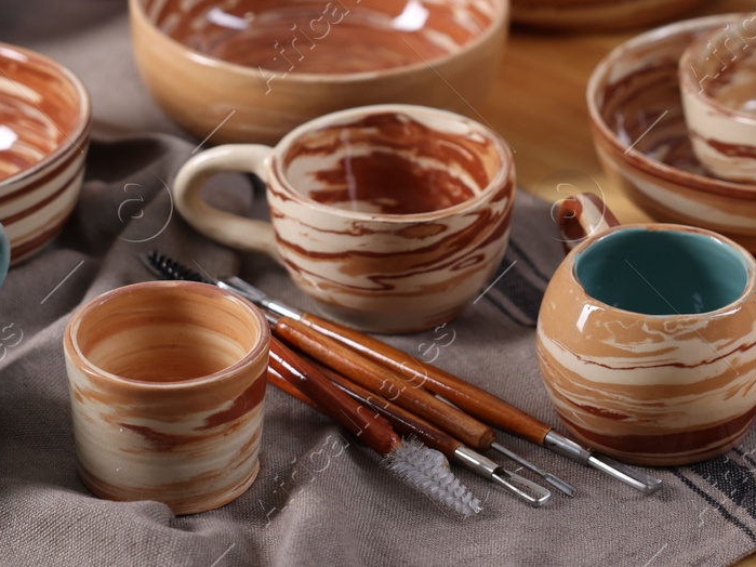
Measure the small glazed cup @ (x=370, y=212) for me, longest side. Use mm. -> around 129 mm
